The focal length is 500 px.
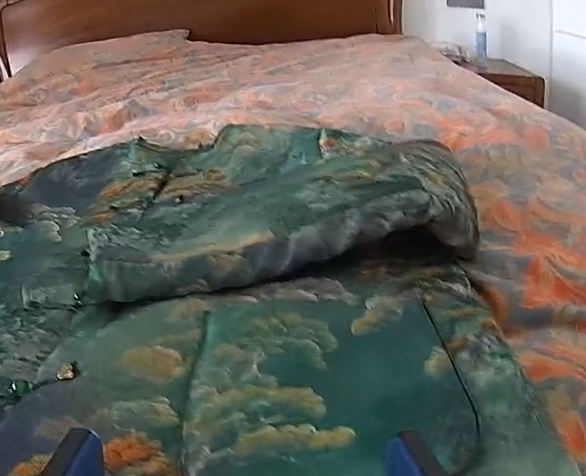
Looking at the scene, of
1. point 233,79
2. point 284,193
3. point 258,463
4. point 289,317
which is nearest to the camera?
point 258,463

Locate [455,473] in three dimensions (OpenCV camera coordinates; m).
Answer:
(0.069, 0.094, 0.179)

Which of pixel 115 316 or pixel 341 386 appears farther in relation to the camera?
pixel 115 316

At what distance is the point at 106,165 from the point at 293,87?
50.7cm

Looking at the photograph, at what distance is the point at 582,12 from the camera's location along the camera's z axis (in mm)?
1435

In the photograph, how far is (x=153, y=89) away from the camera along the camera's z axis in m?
1.15

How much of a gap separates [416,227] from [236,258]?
13.3cm

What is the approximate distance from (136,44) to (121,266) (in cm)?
151.1

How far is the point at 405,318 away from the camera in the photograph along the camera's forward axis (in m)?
0.28

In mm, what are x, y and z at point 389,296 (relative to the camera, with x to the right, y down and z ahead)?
(60, 35, 304)

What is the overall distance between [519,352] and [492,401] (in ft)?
0.30

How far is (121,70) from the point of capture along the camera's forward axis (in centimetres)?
142.8

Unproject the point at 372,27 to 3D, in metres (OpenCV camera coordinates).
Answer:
(0.308, -0.794, 1.741)

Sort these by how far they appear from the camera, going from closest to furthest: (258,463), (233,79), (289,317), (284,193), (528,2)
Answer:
(258,463)
(289,317)
(284,193)
(233,79)
(528,2)

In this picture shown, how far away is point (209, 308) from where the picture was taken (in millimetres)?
296

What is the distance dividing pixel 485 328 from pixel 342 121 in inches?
18.81

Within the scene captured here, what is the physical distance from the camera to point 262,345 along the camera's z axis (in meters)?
0.26

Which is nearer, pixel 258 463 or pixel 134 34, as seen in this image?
pixel 258 463

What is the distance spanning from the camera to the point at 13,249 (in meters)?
0.43

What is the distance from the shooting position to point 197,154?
61.2cm

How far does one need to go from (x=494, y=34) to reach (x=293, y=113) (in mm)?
1400

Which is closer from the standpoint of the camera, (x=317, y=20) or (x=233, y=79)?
(x=233, y=79)

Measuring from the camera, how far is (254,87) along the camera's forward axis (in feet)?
3.40
